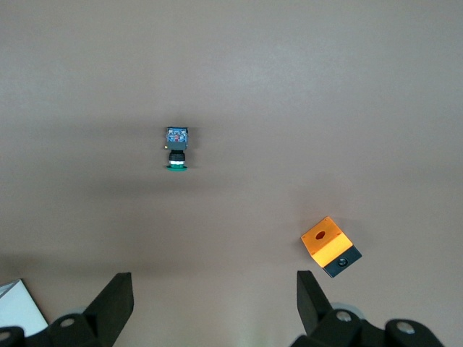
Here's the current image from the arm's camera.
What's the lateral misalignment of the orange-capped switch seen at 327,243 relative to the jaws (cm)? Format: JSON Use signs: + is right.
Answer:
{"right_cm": 18.4}
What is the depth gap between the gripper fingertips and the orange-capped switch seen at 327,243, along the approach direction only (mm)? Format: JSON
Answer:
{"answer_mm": 329}
